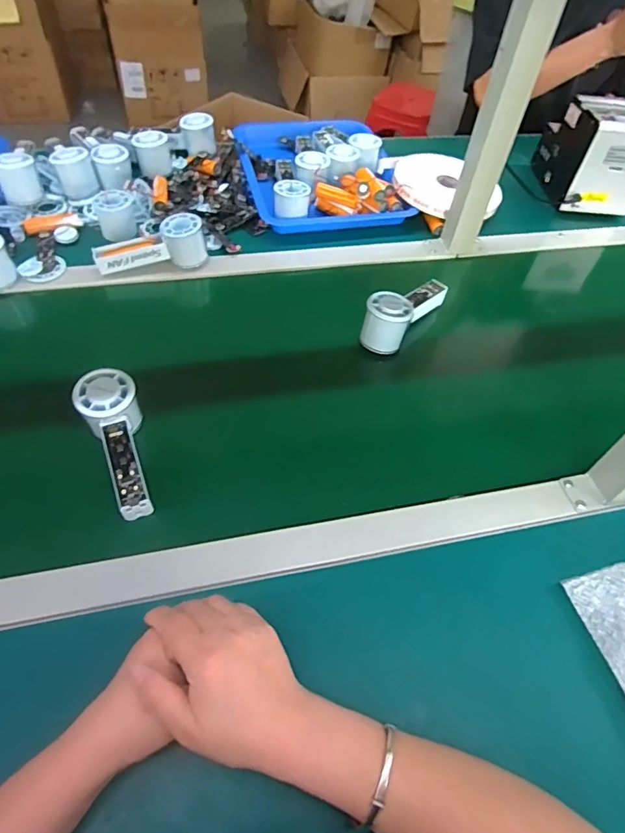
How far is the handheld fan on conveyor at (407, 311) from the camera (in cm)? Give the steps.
Endpoints: (433, 279), (366, 350)
Actual span ≈ 13.1 cm
Apparent span = √((433 - 366)² + (350 - 279)²) = 98 px
Focal length ≈ 490 px
Depth = focal length · actual span / apparent span = 490 · 13.1 / 98 = 65.5 cm
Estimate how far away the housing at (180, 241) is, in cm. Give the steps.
Endpoints: (184, 212), (184, 270)
Actual span ≈ 8.2 cm
Apparent span = 270 - 212 = 58 px
Depth = focal length · actual span / apparent span = 490 · 8.2 / 58 = 69.3 cm
